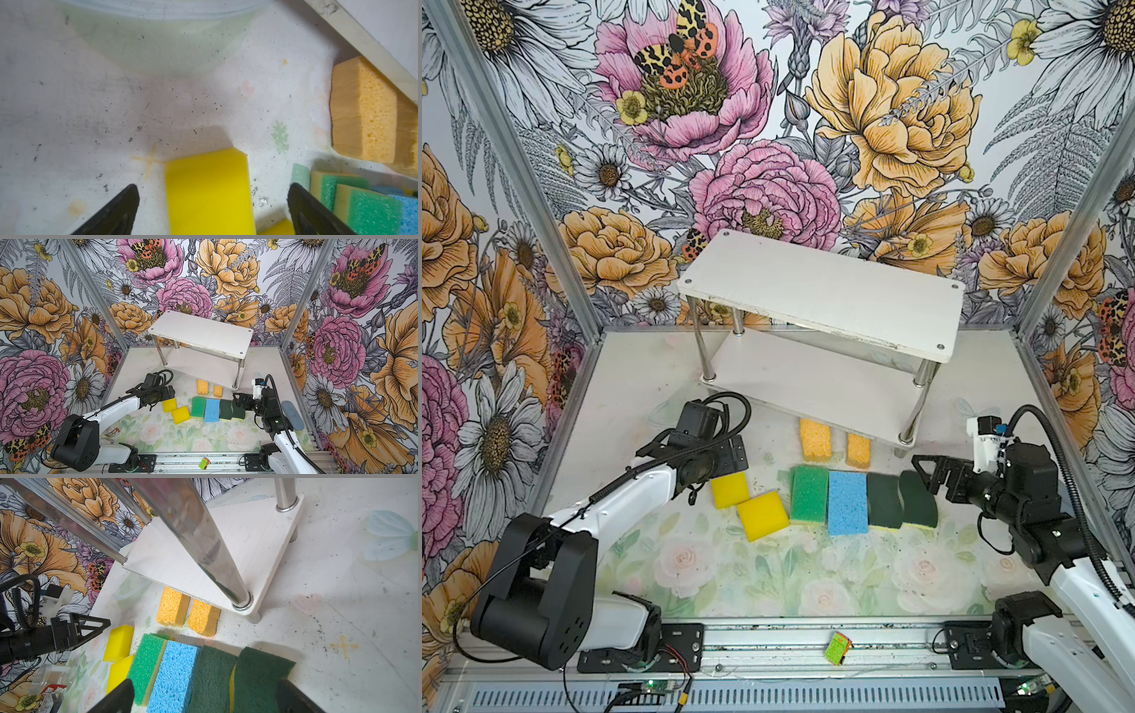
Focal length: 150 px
Q1. In your own frame, how far and which ways do you need to move to touch the yellow sponge @ (209, 198)? In centimeters, please.
A1. Left: 0.3 cm / down: 3.3 cm / forward: 2.0 cm

